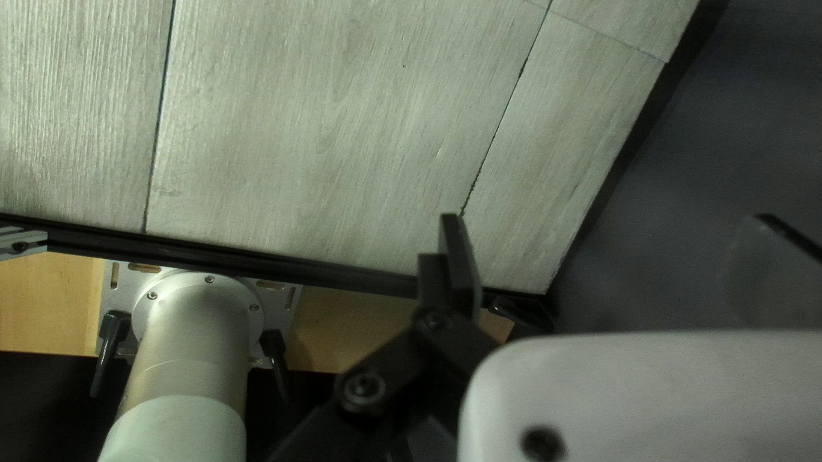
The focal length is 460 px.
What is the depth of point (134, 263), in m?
0.434
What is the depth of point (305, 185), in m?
0.442
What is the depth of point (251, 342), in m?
0.499
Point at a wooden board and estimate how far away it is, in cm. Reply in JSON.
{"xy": [586, 82], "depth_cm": 46.6}
